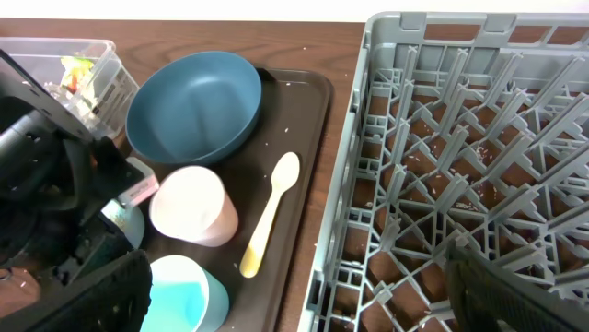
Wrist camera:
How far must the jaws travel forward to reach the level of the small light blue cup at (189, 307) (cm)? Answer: Approx. 16.1 centimetres
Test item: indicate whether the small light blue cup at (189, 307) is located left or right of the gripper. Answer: Left
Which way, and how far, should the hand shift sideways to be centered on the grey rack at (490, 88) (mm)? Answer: Right: 253 millimetres
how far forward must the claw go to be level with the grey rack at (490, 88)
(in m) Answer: Approx. 0.318 metres
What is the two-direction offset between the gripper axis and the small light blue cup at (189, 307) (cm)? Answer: Left: 11.4 centimetres, down: 20.9 centimetres
